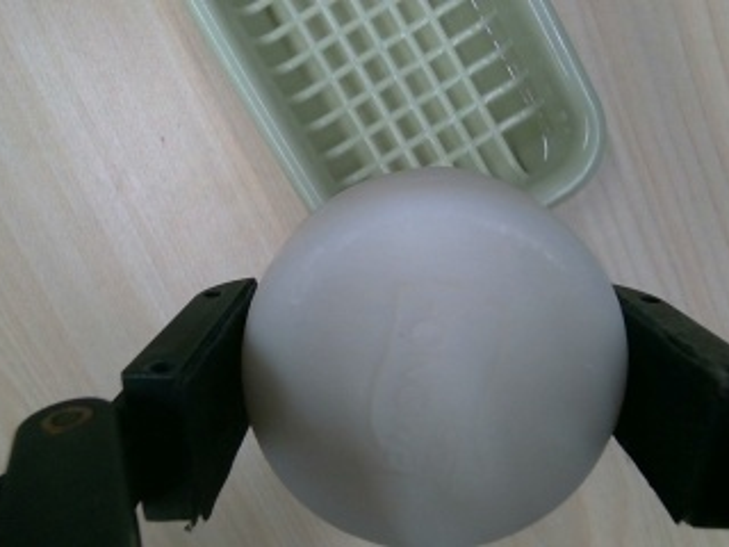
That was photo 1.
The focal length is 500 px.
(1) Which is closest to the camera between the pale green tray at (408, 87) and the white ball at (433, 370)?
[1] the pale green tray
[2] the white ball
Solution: 2
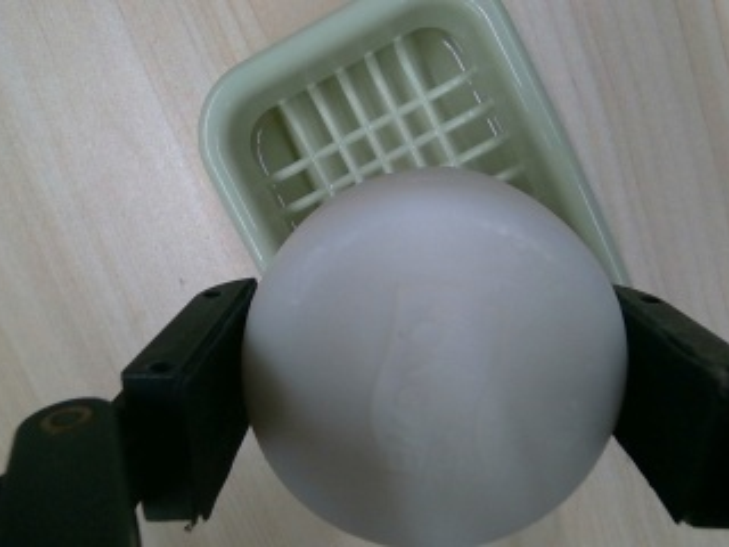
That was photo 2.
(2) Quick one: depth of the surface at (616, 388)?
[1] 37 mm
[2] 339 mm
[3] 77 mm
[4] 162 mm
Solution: 3
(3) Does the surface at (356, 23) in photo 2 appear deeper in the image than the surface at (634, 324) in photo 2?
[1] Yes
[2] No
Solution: 1
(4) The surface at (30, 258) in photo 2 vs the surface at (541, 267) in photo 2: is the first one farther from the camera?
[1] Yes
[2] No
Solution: 1
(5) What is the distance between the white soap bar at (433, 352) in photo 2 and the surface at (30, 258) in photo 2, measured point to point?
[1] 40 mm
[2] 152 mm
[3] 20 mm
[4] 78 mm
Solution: 2
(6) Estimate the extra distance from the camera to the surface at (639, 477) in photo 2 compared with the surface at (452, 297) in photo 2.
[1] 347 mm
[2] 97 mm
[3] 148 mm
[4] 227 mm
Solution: 2
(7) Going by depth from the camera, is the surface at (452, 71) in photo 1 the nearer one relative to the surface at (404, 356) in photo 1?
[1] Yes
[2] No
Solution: 2
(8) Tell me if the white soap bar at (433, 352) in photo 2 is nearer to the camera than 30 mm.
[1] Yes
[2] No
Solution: 2
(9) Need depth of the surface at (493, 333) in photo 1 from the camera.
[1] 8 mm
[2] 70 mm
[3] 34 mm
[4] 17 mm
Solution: 2
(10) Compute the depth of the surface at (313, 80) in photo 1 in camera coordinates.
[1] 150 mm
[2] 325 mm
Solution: 1
